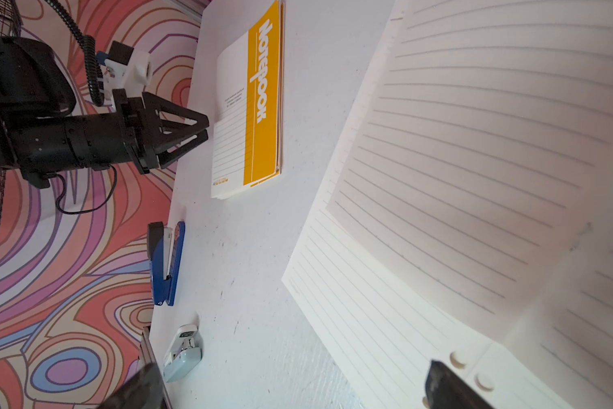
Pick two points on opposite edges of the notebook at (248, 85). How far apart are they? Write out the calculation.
True size ≈ 21.6 cm
Edge pixels: (245, 188), (250, 29)
Apparent size = √((250 - 245)² + (188 - 29)²) = 159 px
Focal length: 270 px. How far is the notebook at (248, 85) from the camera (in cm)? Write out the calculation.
Distance from the camera = focal length · true size / apparent size = 270 · 21.6 / 159 = 36.7 cm
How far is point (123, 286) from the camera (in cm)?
64.5
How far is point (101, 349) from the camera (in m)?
0.638
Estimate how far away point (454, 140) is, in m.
0.153
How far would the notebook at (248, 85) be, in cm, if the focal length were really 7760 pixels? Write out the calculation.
Distance from the camera = focal length · true size / apparent size = 7760 · 21.6 / 159 = 1054.2 cm
